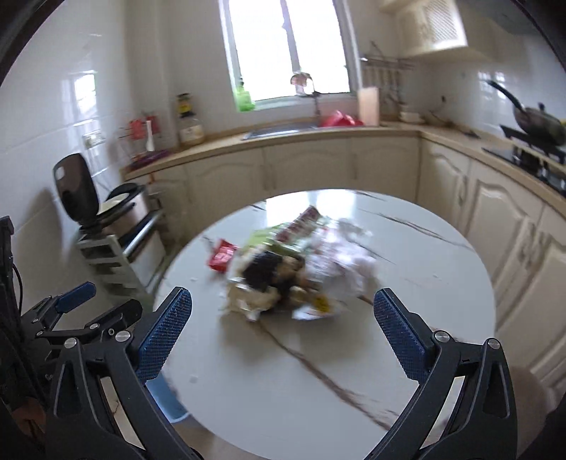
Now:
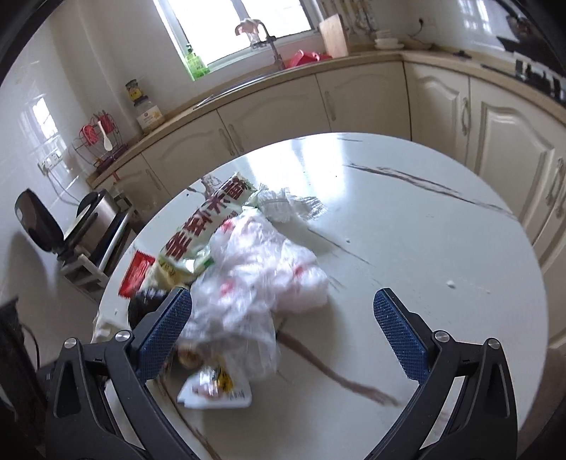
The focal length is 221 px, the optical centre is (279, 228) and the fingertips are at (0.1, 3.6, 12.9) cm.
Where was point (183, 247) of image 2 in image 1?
[287, 237]
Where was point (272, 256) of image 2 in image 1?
[350, 248]
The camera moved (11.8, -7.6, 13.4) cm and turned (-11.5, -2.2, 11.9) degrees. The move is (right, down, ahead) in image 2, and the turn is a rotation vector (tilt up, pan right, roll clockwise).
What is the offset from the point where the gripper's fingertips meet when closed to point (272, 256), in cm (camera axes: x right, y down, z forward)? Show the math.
Same point in image 1: (350, 248)
Lens distortion: too large to triangulate
Depth by eye ≈ 15.7 cm
Right of the camera = (x - centre x) * depth / focal length = (272 - 279) * 15.7 / 221 = -0.5 cm
Down from the camera = (y - centre y) * depth / focal length = (256 - 228) * 15.7 / 221 = 2.0 cm
From the fingertips = (right, down, depth) - fingertips = (-0.5, 2.0, 15.7) - (0.1, 3.6, 12.9) = (-0.6, -1.6, 2.8) cm
If I closed now, would that point be between the fingertips? no
